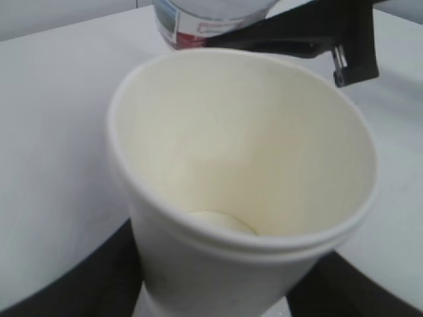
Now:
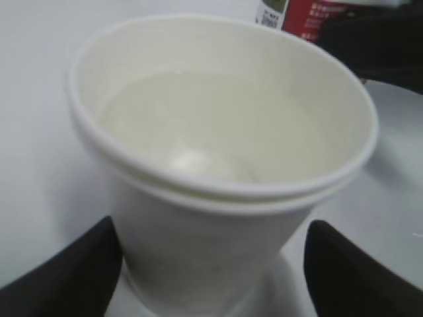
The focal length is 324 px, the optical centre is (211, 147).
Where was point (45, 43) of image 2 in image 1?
out of view
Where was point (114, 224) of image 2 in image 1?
on the gripper
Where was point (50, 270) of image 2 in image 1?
on the gripper
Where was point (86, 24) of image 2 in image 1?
out of view
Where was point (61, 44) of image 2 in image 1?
out of view
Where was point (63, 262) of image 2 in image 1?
on the gripper
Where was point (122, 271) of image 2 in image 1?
on the gripper
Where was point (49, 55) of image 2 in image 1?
out of view
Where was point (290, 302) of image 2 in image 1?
out of view
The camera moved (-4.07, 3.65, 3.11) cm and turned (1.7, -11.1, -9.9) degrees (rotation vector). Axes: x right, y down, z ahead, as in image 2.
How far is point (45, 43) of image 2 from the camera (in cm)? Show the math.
Same point in image 1: out of view, so can't triangulate
Depth by eye ≈ 24.9 cm
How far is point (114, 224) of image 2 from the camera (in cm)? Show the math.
Same point in image 1: it moves with the camera, so can't triangulate
Depth by eye ≈ 10.8 cm
